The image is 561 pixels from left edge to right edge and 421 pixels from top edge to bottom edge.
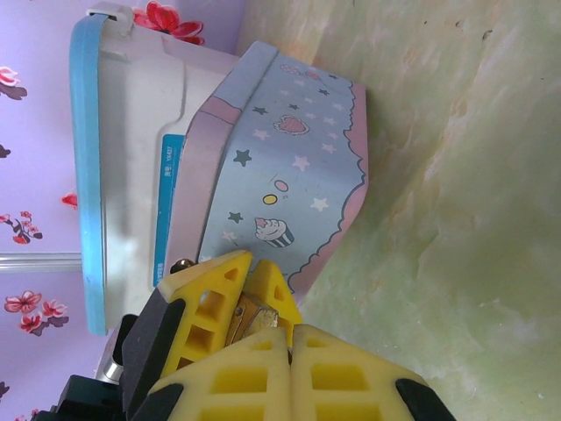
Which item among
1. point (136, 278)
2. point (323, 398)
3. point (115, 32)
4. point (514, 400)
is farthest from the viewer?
point (136, 278)

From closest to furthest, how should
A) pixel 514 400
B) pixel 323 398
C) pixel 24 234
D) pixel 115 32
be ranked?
1. pixel 323 398
2. pixel 514 400
3. pixel 115 32
4. pixel 24 234

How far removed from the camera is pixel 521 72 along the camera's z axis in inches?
5.15

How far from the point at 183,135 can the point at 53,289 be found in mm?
753

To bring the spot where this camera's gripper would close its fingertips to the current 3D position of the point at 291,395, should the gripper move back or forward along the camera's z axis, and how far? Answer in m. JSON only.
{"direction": "back", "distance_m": 0.033}

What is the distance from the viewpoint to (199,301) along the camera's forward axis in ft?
0.42

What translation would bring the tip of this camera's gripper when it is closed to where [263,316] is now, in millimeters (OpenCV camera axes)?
(-9, 0, 27)

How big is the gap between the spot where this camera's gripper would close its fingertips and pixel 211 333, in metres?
0.04

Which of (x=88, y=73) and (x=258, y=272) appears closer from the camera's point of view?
(x=258, y=272)

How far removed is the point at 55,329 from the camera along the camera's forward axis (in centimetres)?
77.0

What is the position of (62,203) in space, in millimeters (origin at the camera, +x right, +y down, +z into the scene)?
(-482, -16, 740)

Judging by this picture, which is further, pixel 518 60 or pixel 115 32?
pixel 115 32

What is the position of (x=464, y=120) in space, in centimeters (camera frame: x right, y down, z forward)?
(8.2, -4.1, 15.4)

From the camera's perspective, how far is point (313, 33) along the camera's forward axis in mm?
298

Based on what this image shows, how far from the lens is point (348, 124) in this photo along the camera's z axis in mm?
176

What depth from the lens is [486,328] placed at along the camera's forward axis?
140 mm

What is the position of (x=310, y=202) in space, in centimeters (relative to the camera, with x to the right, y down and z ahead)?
(1.2, -0.4, 14.6)

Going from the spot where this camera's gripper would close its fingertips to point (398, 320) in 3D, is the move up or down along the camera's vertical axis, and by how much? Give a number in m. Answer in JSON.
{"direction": "down", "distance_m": 0.024}

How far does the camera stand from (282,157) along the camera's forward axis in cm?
14.0

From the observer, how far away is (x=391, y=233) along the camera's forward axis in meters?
0.20

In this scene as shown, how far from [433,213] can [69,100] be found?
0.62m

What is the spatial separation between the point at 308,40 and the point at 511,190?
237 mm

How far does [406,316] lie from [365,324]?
0.129 ft

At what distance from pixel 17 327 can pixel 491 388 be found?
0.93 metres

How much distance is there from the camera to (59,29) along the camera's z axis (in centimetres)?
49.3

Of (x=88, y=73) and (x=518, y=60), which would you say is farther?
(x=88, y=73)

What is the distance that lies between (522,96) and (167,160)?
263 mm
